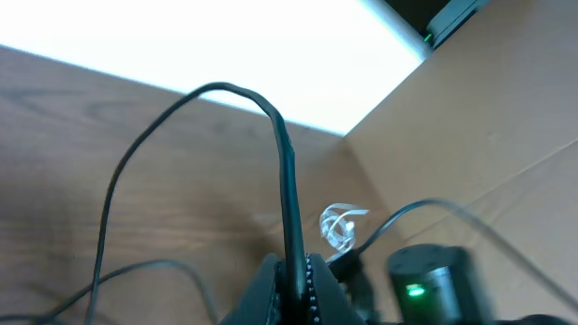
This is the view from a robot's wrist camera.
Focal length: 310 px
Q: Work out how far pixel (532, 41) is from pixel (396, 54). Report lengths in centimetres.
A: 31.5 centimetres.
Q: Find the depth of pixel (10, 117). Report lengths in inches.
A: 15.9 inches.
